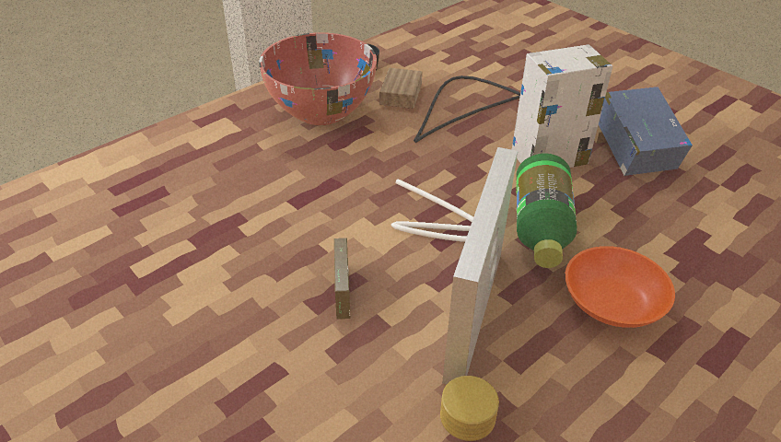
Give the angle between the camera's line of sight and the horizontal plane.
about 41°
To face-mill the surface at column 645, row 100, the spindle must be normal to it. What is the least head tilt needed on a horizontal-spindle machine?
about 76°
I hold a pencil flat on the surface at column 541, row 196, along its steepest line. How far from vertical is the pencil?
about 71°
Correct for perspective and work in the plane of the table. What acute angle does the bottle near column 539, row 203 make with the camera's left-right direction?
about 83°
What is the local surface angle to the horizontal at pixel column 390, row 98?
about 89°
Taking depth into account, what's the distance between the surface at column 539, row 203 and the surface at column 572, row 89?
about 16.6 cm
